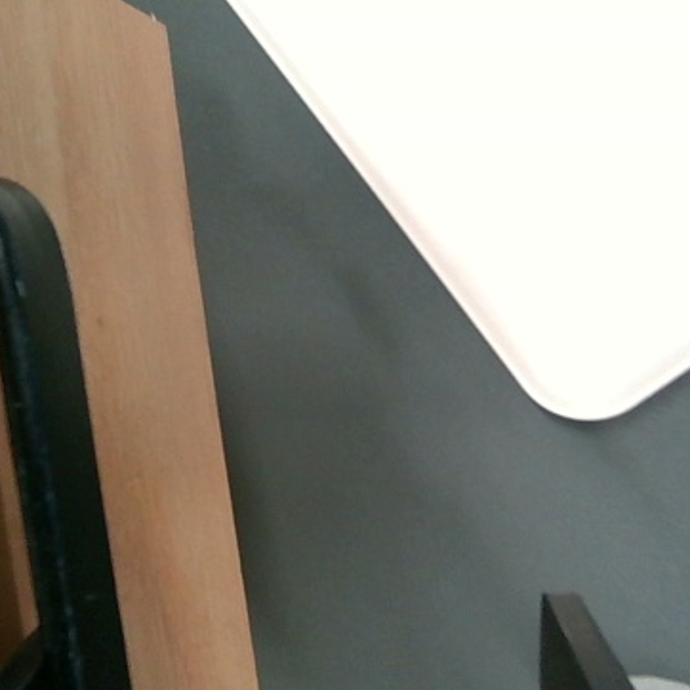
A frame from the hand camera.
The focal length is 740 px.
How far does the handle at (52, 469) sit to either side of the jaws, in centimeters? 3.8 centimeters left.
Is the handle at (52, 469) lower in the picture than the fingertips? No.
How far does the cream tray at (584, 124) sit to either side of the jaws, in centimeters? 10.7 centimeters right.
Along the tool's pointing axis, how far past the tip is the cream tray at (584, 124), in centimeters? 19.0 centimeters.
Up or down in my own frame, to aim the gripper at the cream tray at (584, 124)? Up.
